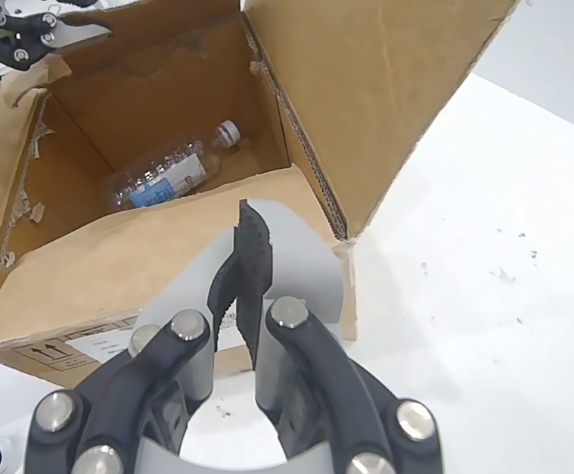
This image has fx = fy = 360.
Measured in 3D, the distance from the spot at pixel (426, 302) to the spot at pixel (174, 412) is 28.7 cm.
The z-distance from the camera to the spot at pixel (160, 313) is 9.0 cm.
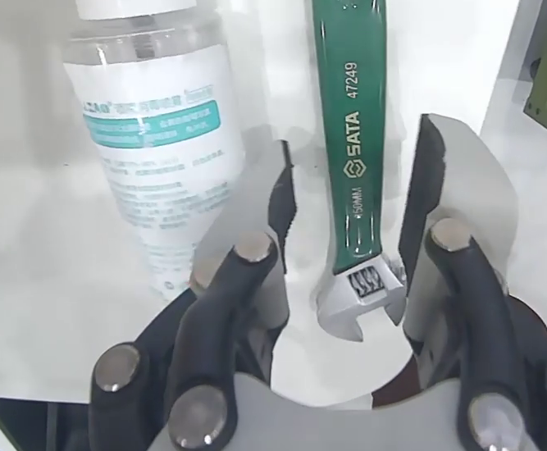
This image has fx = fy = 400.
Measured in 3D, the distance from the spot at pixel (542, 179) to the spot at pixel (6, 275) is 95.5 cm.
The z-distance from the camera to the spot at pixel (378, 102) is 11.3 cm.
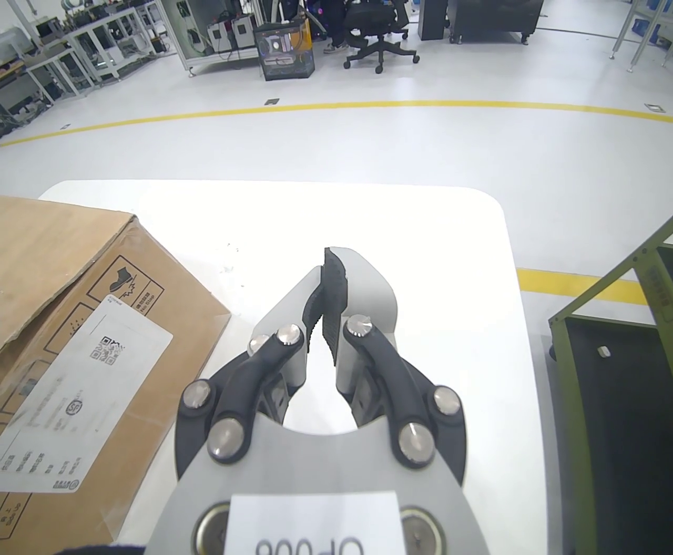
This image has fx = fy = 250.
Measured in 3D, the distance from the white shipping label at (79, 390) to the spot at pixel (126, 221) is 12.1 cm.
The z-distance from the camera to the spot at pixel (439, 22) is 240.6 cm.
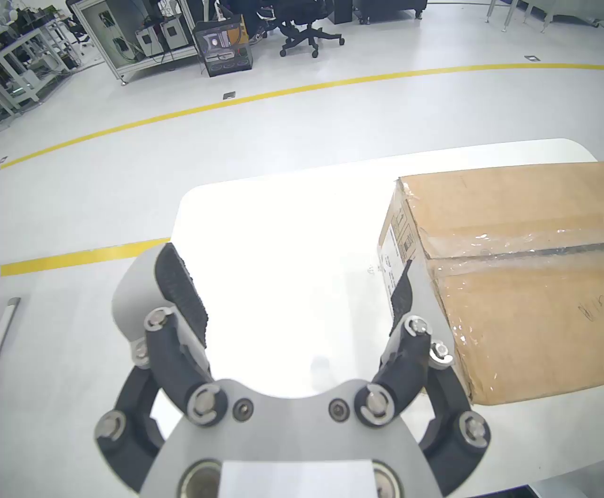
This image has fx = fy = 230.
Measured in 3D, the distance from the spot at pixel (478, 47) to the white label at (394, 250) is 311.4 cm.
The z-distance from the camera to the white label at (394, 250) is 31.1 cm.
